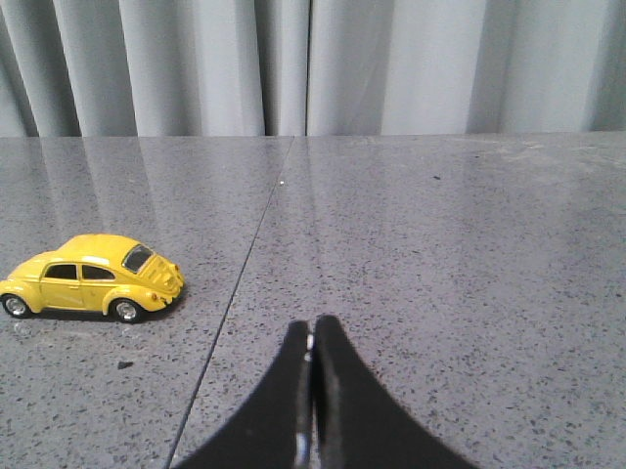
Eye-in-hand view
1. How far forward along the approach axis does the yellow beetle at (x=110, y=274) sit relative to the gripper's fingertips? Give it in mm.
150 mm
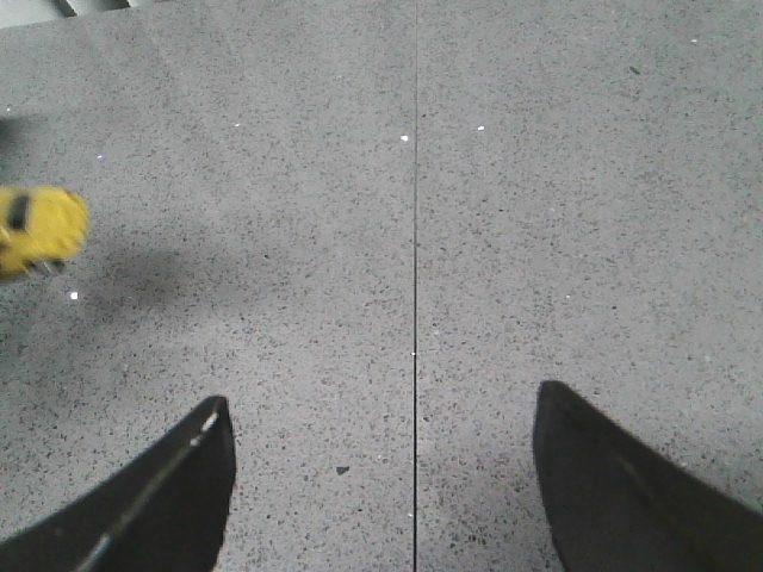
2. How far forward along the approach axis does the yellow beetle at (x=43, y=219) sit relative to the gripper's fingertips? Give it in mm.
207 mm
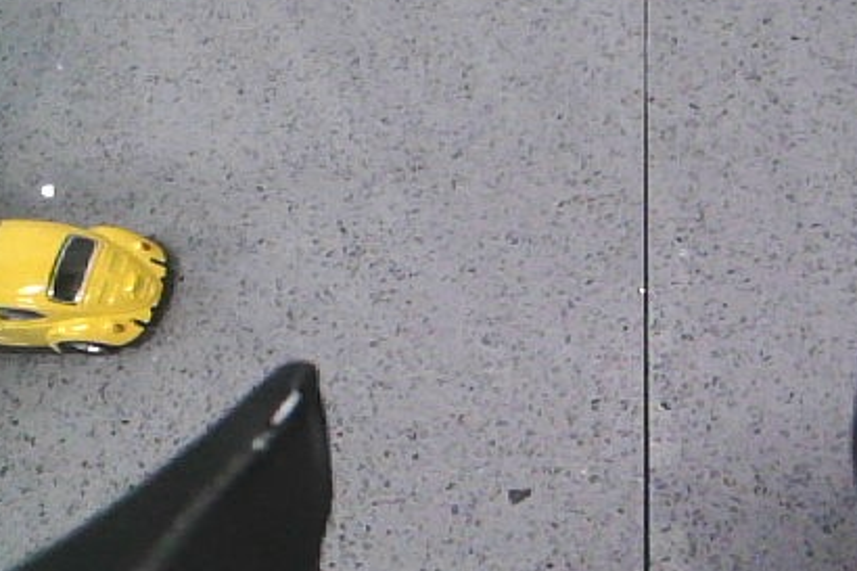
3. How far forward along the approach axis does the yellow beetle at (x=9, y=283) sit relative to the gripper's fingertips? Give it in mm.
232 mm
